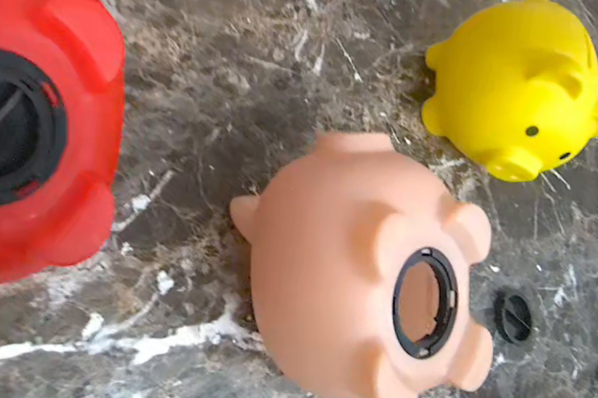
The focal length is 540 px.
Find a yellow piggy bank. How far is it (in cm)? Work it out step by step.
Position in the image: (516, 105)
Edge pixels: (474, 14), (551, 168)
Apparent span = sqrt((551 - 474)^2 + (168 - 14)^2) = 172 px
True span ≈ 11.0 cm
Depth = focal length * true span / apparent span = 540 * 11.0 / 172 = 34.5 cm
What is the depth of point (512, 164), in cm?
35.5
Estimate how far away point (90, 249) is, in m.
0.168
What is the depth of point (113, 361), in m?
0.252
